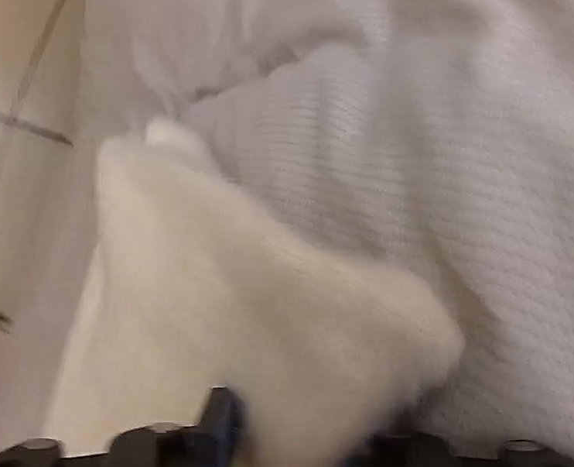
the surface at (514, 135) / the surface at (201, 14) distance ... 395 mm
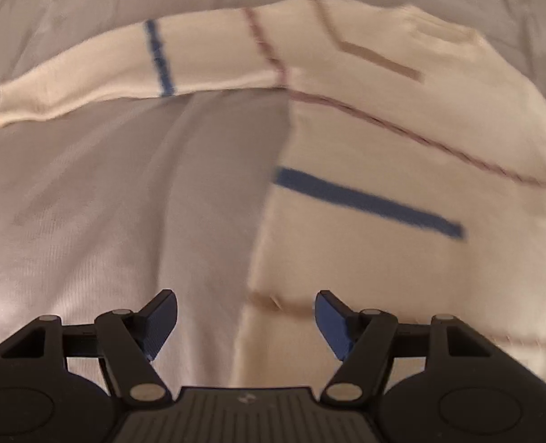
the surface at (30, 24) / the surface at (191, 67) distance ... 290 mm
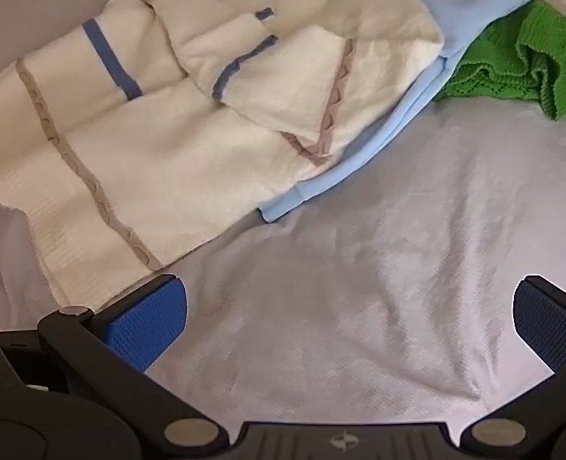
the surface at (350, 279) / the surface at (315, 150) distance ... 155 mm
